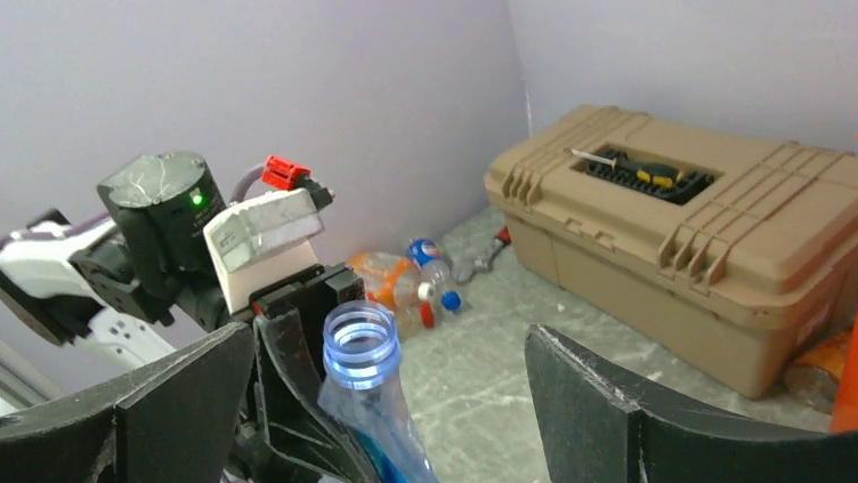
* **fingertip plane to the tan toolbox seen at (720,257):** 24 centimeters
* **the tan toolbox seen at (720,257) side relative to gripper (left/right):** right
